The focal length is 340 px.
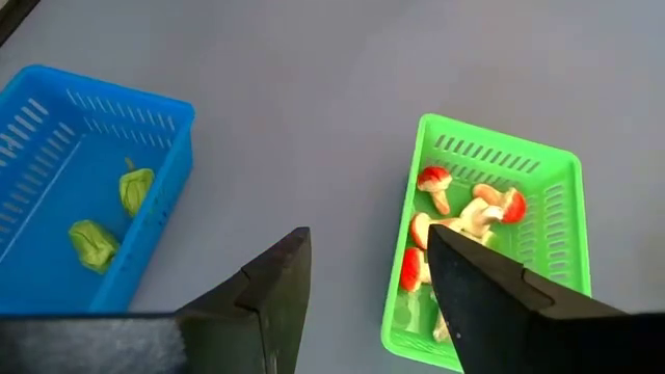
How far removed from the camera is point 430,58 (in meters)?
0.331

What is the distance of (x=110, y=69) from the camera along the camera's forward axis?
0.944ft

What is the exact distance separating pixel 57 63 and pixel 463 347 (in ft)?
1.197

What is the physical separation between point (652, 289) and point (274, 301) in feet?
1.067

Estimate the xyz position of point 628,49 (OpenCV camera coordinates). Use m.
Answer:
(0.327, -0.153, 0.368)

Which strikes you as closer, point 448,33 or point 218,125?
point 218,125

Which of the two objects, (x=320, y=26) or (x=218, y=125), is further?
(x=320, y=26)

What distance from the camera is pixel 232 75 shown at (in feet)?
0.977

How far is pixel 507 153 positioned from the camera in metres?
0.238

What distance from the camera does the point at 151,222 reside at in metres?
0.200

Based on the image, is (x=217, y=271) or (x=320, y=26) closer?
(x=217, y=271)

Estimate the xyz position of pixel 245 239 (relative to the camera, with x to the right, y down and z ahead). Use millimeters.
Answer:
(-61, 37, 239)

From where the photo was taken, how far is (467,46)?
1.129 feet

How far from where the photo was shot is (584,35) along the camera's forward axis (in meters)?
0.370

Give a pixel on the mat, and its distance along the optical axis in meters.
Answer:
(370, 238), 0.249 meters

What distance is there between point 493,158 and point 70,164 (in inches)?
12.24

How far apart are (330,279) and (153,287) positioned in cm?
11.8

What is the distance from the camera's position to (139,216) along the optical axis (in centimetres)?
18.2
